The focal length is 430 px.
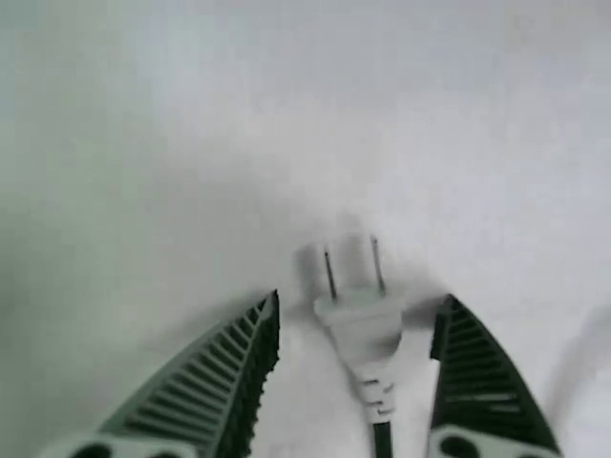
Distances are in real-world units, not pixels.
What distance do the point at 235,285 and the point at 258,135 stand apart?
0.157 feet

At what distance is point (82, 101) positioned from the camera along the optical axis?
0.396 ft

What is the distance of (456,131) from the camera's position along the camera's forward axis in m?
0.123

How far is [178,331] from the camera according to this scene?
0.464 feet

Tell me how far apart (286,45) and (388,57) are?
0.028 m

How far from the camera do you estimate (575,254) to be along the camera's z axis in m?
0.133

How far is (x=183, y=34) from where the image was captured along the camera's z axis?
0.379ft

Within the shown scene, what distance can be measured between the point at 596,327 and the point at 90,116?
0.166 meters

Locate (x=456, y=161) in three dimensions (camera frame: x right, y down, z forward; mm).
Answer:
(46, -19, 126)

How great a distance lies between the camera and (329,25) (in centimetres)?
11.5

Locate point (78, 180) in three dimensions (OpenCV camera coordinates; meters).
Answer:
(-0.064, -0.013, 0.127)

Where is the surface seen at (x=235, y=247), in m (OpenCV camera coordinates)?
(-0.020, 0.007, 0.133)

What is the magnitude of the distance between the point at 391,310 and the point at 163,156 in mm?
82

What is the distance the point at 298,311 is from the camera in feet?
0.457

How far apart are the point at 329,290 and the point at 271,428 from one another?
0.185 feet

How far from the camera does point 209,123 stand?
0.402 ft

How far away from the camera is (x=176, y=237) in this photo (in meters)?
0.132

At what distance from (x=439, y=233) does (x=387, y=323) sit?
3.2cm
